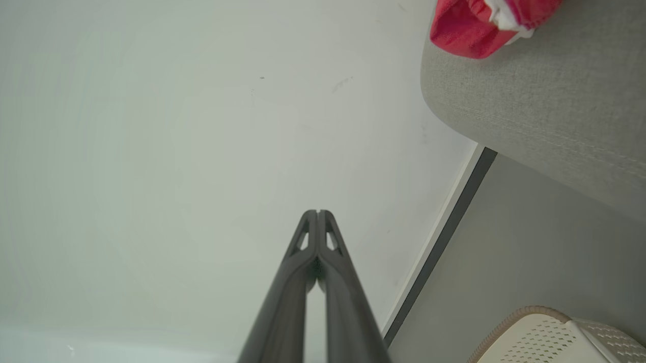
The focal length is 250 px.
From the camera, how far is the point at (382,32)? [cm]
roughly 51.9 cm
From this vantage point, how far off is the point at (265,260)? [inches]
roughly 28.3 in
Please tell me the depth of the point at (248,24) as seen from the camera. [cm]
roughly 49.0 cm
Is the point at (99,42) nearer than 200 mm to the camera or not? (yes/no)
no
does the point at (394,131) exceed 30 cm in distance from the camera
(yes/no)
yes
